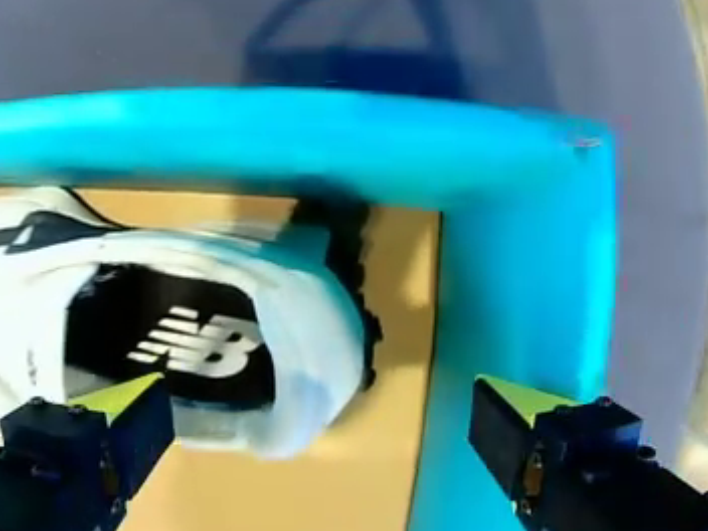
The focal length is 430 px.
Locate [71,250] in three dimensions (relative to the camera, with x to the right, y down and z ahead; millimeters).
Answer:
(-97, -3, 124)

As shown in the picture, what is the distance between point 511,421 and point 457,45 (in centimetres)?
21.0

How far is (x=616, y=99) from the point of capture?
0.229 metres

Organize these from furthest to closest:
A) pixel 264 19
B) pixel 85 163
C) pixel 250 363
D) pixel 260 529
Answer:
pixel 260 529 → pixel 264 19 → pixel 250 363 → pixel 85 163

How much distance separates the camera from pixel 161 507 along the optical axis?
22.6 cm

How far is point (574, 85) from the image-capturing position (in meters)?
0.226

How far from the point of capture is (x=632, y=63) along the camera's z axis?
228 millimetres

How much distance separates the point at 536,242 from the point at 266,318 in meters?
0.081

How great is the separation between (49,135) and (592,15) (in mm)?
315

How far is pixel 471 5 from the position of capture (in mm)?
218

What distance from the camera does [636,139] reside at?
0.762 ft

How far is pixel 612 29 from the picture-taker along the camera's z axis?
0.739 ft

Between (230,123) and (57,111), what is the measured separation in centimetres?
4.5

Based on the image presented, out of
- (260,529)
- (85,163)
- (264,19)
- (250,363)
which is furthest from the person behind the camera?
(260,529)

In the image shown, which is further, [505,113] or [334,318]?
[334,318]

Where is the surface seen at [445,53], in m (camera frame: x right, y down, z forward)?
(0.055, -0.120, 0.219)

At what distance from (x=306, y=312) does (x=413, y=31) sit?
0.595 ft

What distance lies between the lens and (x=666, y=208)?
238 mm

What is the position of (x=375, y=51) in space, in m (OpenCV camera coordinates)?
(0.013, -0.119, 0.216)

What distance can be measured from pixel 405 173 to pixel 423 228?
9.2cm

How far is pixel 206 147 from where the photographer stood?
104 millimetres

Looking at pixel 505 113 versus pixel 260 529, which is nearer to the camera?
pixel 505 113
